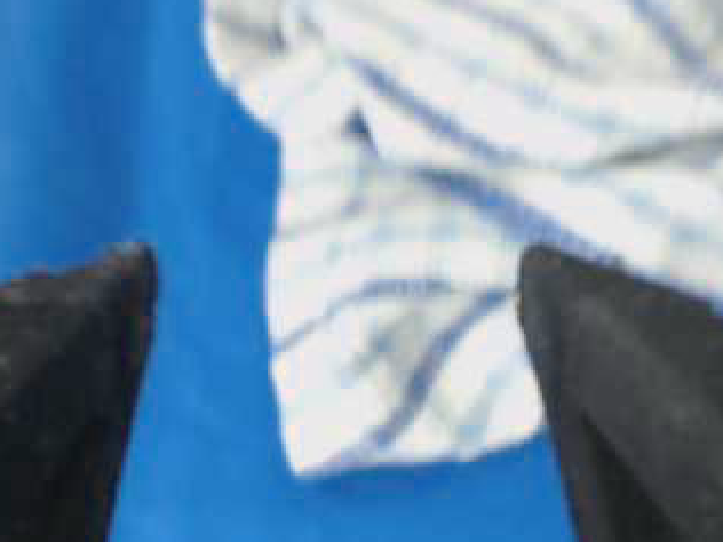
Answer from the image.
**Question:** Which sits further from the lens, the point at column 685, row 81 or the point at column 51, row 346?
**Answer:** the point at column 685, row 81

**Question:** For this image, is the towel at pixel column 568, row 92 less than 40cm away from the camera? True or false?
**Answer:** true

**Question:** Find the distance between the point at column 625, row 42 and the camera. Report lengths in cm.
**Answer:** 31.3cm

